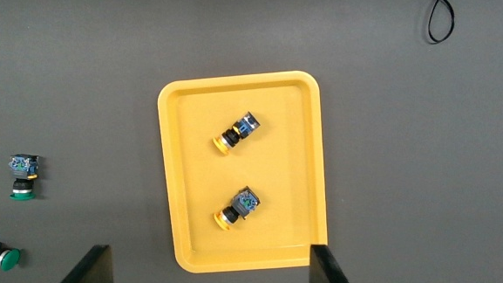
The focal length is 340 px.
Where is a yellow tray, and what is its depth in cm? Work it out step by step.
Pixel: (277, 162)
Edge pixels: (236, 76), (251, 269)
Apparent size = √((251 - 236)² + (269 - 76)²) = 194 px
Real size ≈ 33.4 cm
Distance from the camera = focal length × real size / apparent size = 340 × 33.4 / 194 = 58.5 cm
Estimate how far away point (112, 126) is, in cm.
59.6
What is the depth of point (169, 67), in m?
0.58
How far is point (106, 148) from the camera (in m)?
0.60
